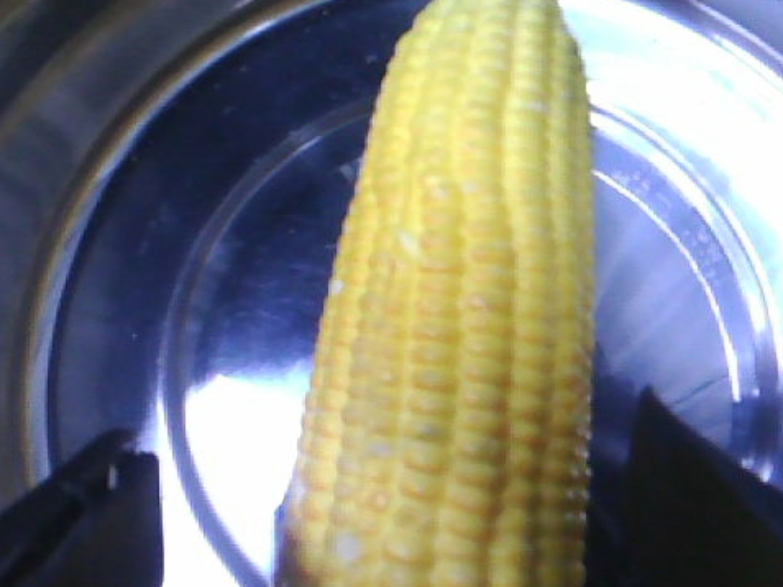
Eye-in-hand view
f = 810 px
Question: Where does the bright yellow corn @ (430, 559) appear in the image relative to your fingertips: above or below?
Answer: The bright yellow corn @ (430, 559) appears below the fingertips in the image.

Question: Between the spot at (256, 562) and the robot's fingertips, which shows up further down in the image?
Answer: The spot at (256, 562) is further down in the image.

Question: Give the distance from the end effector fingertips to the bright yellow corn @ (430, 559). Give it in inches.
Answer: The fingertips are 0.8 inches from the bright yellow corn.

